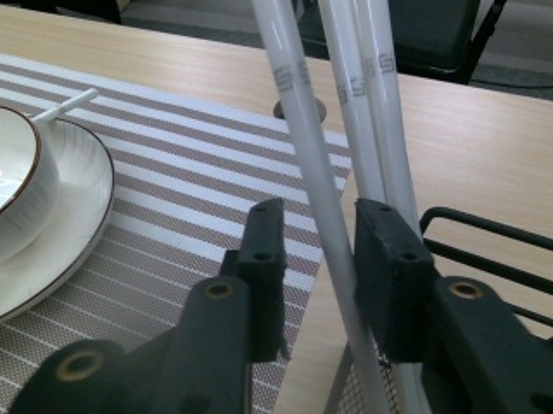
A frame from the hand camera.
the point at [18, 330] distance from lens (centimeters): 24
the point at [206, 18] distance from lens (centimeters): 166
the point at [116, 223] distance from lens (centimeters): 29
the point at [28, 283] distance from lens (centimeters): 25
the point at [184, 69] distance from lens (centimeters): 39
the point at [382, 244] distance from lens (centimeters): 8
